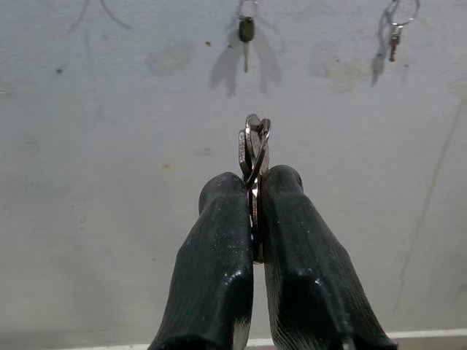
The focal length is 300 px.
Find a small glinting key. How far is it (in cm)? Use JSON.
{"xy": [246, 25], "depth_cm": 44.0}
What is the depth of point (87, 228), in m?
0.599
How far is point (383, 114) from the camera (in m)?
0.516
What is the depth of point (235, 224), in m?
0.069
